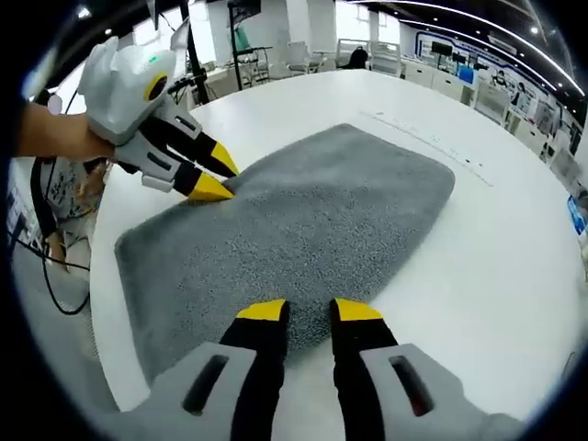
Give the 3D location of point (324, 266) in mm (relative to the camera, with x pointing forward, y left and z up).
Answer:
(134, -15, -36)

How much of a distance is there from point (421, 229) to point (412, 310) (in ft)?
0.229

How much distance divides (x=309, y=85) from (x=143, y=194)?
53.9 cm

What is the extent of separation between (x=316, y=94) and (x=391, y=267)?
1.551 ft

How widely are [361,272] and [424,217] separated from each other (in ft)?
0.268

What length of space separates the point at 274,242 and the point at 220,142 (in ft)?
0.788

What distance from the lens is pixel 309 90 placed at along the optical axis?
1.541 feet

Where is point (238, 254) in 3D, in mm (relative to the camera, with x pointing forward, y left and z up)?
(143, 50, -30)

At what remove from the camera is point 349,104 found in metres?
0.376

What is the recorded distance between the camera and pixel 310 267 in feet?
0.439

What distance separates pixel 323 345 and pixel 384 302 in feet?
0.178

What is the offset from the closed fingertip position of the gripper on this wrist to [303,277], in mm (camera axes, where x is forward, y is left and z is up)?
(2, 11, 12)

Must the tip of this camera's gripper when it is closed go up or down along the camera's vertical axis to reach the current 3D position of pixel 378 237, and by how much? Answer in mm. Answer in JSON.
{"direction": "up", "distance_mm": 38}

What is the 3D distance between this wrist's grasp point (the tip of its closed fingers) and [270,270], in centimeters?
3.9

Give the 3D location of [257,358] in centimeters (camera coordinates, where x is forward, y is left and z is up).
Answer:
(5.5, 1.6, -5.2)

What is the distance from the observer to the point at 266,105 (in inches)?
15.85

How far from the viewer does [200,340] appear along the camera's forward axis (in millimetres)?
101

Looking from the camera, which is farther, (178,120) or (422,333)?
(178,120)

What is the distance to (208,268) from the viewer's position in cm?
13.5

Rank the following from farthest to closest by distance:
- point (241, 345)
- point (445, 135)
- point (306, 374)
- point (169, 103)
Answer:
point (445, 135)
point (169, 103)
point (306, 374)
point (241, 345)

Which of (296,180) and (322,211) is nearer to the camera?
(322,211)

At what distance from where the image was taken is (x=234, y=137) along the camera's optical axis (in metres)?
0.304

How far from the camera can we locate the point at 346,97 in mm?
412

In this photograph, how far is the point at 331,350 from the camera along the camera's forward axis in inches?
4.22

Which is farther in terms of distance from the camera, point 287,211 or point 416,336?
point 287,211

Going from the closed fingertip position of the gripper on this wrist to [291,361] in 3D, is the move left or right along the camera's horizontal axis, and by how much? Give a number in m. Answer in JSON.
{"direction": "left", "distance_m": 0.019}

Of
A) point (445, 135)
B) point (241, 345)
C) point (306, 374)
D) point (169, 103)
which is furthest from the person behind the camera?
point (445, 135)
